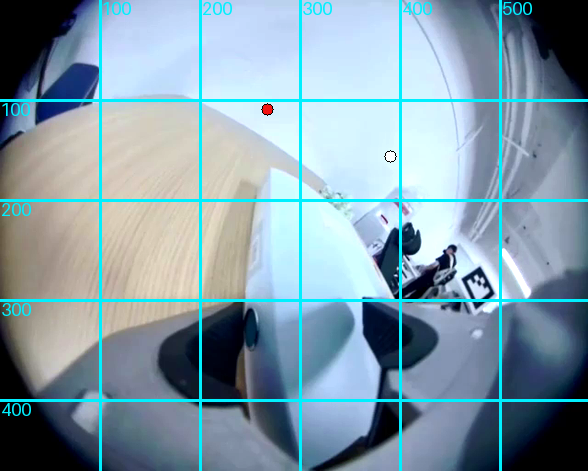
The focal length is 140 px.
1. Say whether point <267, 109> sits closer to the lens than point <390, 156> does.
Yes.
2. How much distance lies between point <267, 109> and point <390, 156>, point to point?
97.3 centimeters.
